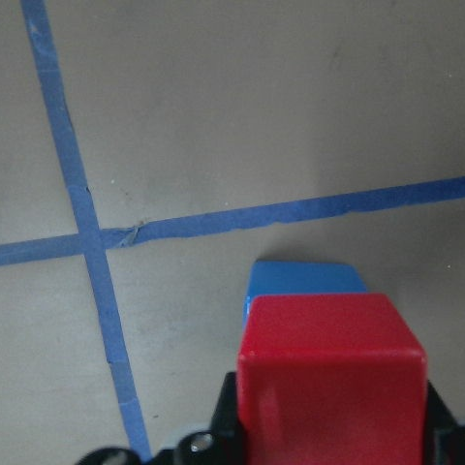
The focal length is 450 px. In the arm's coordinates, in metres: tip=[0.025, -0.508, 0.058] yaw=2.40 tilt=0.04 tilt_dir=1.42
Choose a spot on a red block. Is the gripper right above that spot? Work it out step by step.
Red block: pixel (332, 365)
Going straight down, the gripper lands at: (323, 394)
Offset right in the picture ~ -0.002 m
Offset up in the picture ~ 0.030 m
Picture right, in the arm's axes = (cos(yaw), sin(yaw)) = (cos(2.40), sin(2.40)) = (-0.737, 0.675)
Picture up, in the arm's axes = (-sin(yaw), cos(yaw)) = (-0.675, -0.737)
Move = offset right * picture right + offset up * picture up = -0.002 * (-0.737, 0.675) + 0.030 * (-0.675, -0.737) = (-0.019, -0.023) m
New position = tip + move = (0.025, -0.508) + (-0.019, -0.023) = (0.006, -0.531) m
Length of the move = sqrt((-0.019)**2 + (-0.023)**2) = 0.030 m
Lined up (within 0.02 m)? 0.030 >= 0.02, so no
